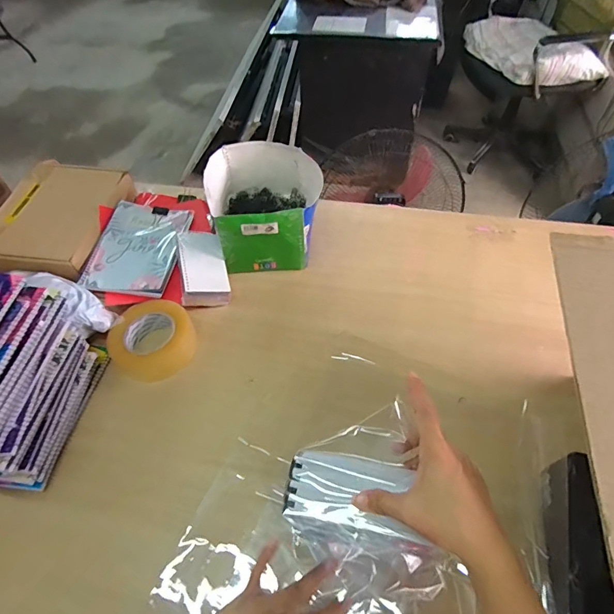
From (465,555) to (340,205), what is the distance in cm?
72.4

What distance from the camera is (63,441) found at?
1.982 ft

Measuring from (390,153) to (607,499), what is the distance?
3.131ft

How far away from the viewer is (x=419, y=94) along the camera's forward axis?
207.7 centimetres

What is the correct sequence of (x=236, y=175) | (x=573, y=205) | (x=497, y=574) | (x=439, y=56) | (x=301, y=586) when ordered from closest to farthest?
(x=497, y=574) → (x=301, y=586) → (x=236, y=175) → (x=573, y=205) → (x=439, y=56)

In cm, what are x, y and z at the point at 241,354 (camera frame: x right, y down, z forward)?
(-11.3, 8.1, 69.3)

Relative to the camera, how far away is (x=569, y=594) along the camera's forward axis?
0.453 meters

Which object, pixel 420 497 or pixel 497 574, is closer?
pixel 497 574

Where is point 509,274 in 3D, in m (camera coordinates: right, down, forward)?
(0.401, -0.064, 0.800)

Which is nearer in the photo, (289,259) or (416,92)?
(289,259)

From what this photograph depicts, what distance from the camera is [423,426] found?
14.29 inches

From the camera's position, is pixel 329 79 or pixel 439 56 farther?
pixel 329 79

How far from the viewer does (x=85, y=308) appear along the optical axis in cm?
67.0

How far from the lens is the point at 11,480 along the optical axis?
1.799 feet

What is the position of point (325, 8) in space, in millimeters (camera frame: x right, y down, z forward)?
(106, -1676, 2261)

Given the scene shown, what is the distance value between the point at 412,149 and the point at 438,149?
70 mm

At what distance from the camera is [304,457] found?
392mm

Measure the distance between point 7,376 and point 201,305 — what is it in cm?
31.1

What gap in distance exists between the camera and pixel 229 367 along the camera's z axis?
2.223 feet

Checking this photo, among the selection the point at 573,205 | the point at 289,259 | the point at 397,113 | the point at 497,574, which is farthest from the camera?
the point at 397,113

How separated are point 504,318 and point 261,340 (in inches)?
17.55

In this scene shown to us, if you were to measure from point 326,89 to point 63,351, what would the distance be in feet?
6.732

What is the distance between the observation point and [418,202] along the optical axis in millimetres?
1152
